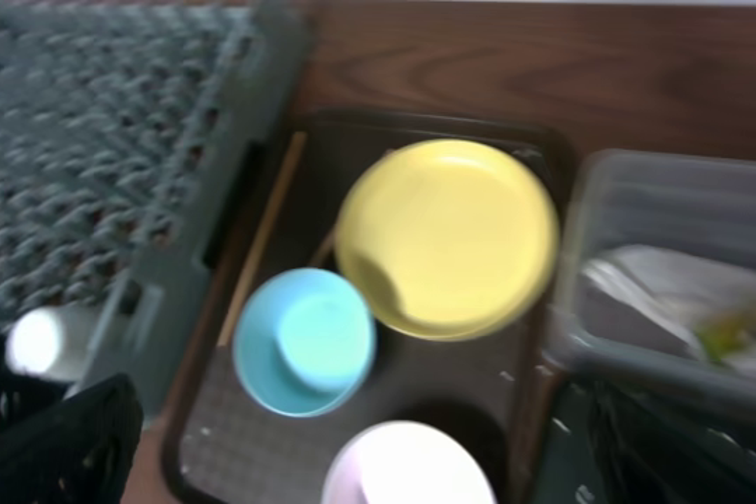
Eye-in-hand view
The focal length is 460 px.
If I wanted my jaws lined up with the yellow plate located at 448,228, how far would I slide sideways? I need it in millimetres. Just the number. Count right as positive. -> +79
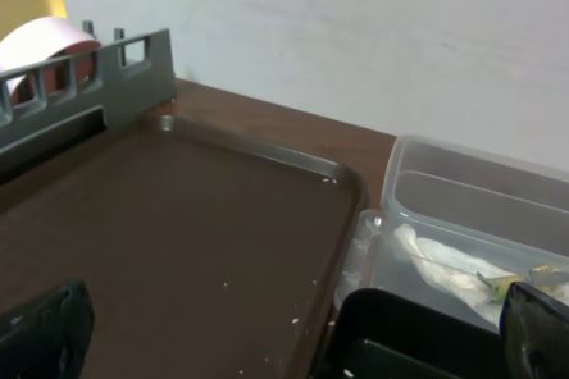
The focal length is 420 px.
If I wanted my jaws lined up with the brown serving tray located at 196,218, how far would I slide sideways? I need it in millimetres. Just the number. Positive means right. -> -89
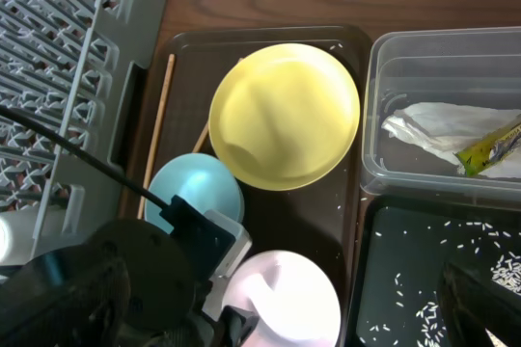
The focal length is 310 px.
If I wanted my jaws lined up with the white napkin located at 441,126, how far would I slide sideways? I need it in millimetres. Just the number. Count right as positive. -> +167
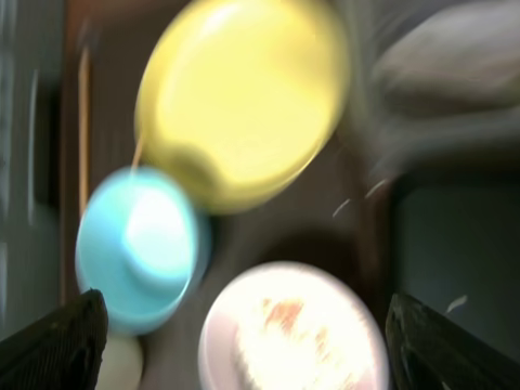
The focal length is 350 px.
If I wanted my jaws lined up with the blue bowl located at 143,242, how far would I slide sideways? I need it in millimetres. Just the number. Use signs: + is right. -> -94
